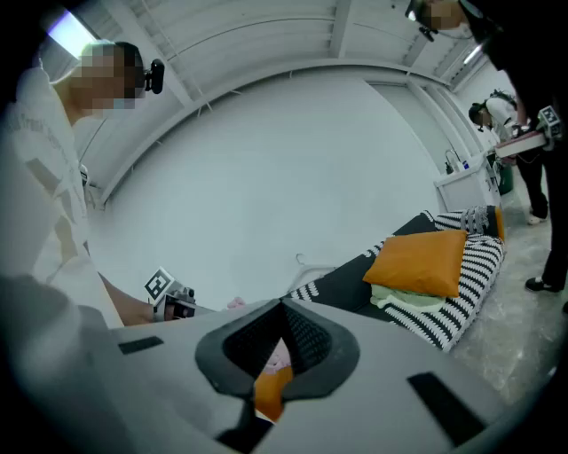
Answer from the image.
**Question:** If I drew a straight line from pixel column 218, row 264 to pixel column 195, row 185, how long would it be? (Unit: centimeters) Just the number.
**Answer:** 72.7

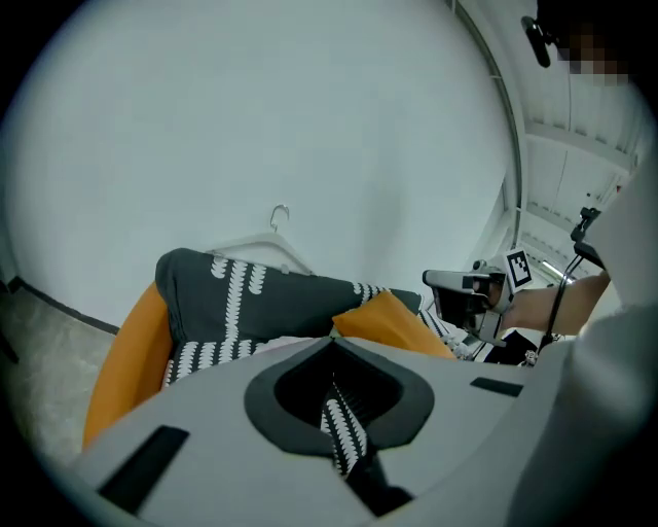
**Question:** If I drew a straight line from pixel column 338, row 303 to pixel column 433, row 246, how long would it be? (Unit: centimeters) Just the number.
**Answer:** 77.3

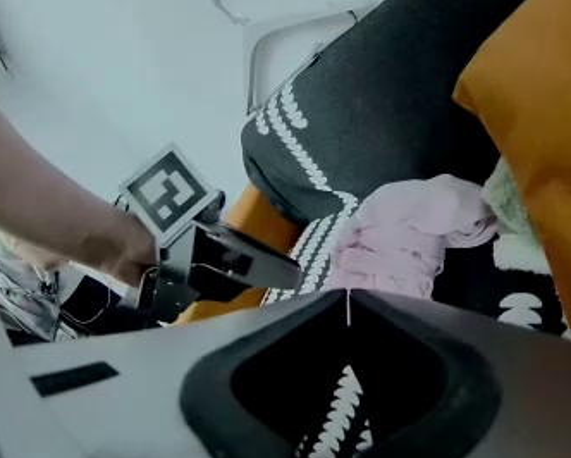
**Question:** If I drew a straight line from pixel column 277, row 212 to pixel column 353, row 66, how long would it be? (Unit: centimeters) Just the number.
**Answer:** 49.0

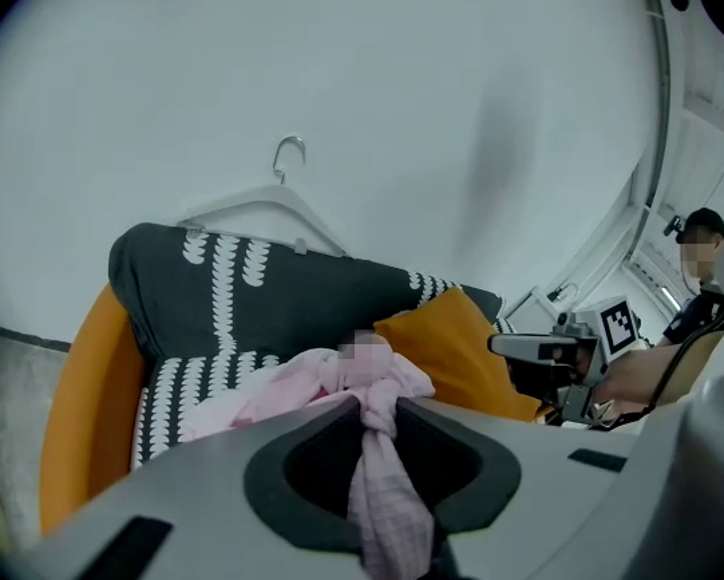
**Question:** If I drew a straight line from pixel column 522, row 409 to pixel column 485, row 300, how long would it be? (Unit: centimeters) Just the number.
**Answer:** 57.5

